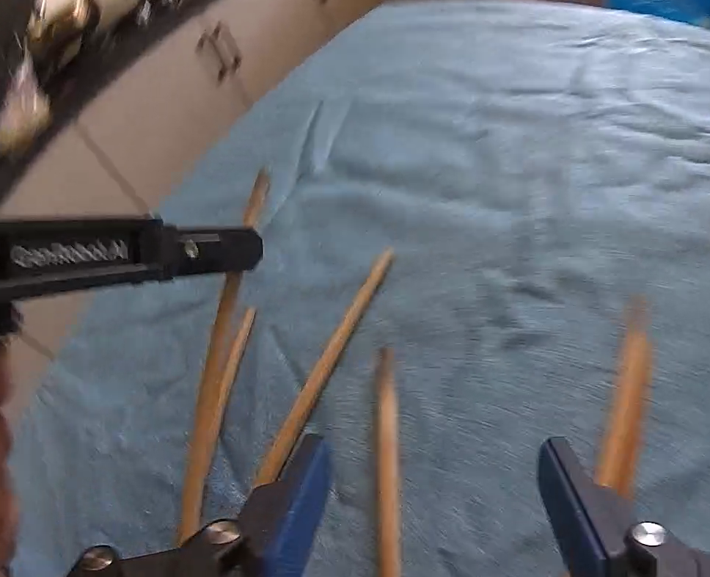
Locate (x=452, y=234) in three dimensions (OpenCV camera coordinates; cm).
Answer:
(5.1, -2.9, 23.3)

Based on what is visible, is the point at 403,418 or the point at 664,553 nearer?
the point at 664,553

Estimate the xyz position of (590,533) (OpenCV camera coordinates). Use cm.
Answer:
(4.4, 4.7, 6.8)

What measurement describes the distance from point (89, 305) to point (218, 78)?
87.8 cm

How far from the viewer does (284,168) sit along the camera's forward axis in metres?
0.325

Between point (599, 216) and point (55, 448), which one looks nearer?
point (599, 216)

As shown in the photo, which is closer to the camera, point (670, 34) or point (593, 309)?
point (593, 309)

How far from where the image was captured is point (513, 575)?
13.1cm

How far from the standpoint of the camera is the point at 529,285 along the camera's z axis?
0.199m

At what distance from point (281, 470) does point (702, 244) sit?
0.767ft

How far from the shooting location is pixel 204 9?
90.0 cm

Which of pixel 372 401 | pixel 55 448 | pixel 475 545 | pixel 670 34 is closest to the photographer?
pixel 475 545

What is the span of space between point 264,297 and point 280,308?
0.015m

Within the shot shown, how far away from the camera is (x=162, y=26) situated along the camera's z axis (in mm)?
835

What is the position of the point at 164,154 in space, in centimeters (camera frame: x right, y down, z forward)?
(-45.4, -31.5, 96.0)

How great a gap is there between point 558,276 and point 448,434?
0.297ft

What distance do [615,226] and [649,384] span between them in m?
0.088

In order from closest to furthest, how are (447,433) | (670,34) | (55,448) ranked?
(447,433), (55,448), (670,34)

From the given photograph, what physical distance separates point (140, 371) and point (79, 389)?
66mm

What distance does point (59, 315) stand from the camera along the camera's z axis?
828mm

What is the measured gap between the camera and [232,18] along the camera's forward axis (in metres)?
0.970

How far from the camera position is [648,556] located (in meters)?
0.057

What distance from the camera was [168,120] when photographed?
93.9cm
